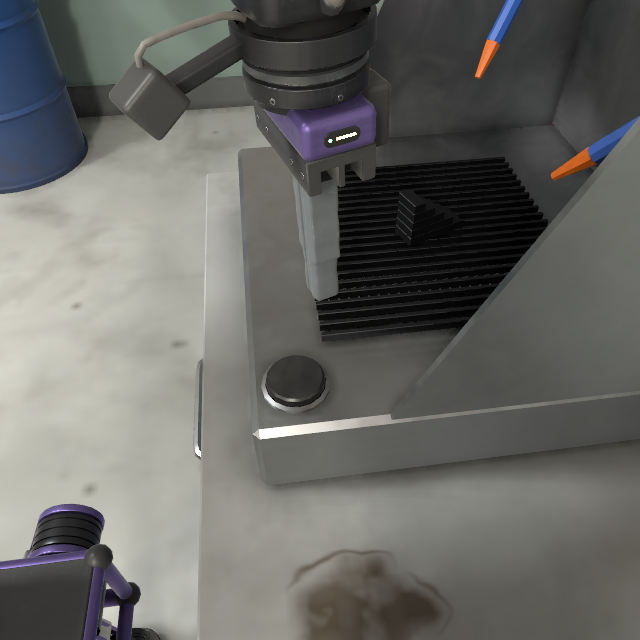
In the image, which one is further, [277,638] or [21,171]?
[21,171]

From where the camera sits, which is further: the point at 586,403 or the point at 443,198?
the point at 443,198

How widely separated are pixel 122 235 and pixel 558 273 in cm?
196.4

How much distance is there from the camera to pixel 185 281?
1.871 meters

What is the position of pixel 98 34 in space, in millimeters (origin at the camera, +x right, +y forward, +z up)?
(-977, 2435, 1259)

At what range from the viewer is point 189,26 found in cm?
23.6

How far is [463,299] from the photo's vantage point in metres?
0.467

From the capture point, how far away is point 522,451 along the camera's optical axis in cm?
45.7

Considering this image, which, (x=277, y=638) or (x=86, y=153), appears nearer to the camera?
(x=277, y=638)

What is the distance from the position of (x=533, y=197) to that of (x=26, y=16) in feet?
6.922

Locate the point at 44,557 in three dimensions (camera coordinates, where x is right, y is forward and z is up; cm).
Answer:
(-34.3, 68.7, -29.5)

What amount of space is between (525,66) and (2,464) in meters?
1.458

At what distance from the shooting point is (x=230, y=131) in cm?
257.5

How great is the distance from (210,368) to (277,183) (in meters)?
0.218

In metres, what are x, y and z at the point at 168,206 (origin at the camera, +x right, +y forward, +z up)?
(-0.595, 2.171, 0.446)

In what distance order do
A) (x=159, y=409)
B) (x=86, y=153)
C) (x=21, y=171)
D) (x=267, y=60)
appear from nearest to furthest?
(x=267, y=60) < (x=159, y=409) < (x=21, y=171) < (x=86, y=153)

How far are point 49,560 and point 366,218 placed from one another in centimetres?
56.6

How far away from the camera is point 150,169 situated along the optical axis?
2.357 m

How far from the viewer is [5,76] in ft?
6.518

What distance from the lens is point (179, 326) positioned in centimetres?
172.9

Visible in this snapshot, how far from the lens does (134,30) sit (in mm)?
2442

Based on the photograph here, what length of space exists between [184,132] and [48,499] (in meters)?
1.799

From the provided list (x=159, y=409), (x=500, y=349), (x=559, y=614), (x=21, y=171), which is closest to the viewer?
(x=500, y=349)
